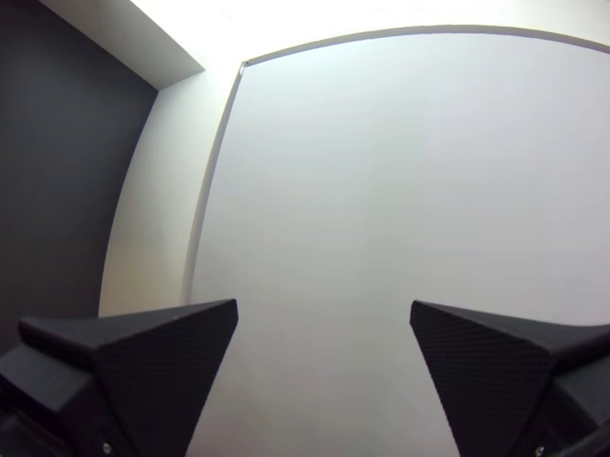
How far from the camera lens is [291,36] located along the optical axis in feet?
2.932

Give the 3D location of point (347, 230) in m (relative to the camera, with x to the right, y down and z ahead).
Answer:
(0.093, 0.005, 0.629)

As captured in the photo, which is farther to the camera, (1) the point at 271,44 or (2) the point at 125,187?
(2) the point at 125,187

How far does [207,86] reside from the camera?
100.6cm

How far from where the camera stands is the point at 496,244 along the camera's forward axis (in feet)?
1.605

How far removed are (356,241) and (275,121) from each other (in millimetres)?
434

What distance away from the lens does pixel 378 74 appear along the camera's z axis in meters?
0.705

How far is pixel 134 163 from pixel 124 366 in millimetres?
1296

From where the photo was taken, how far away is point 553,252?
1.402 feet

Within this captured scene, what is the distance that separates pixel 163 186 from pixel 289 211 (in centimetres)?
52.5

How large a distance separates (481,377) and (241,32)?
1.380 meters

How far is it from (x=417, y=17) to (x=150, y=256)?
116.7 cm

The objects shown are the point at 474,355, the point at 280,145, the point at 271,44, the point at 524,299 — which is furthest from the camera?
the point at 271,44

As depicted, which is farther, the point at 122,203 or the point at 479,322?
the point at 122,203

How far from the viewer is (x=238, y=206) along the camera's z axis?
77.7 centimetres

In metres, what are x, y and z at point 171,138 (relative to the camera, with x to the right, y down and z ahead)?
(-0.516, -0.346, 1.005)

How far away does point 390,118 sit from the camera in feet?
2.144

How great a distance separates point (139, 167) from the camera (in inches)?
41.71

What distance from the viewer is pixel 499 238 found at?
1.604 feet

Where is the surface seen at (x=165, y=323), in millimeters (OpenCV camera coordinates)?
(-35, 23, 64)

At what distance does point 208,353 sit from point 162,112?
4.306 feet

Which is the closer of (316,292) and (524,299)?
(524,299)

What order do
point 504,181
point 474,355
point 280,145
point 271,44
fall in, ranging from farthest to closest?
point 271,44 → point 280,145 → point 504,181 → point 474,355
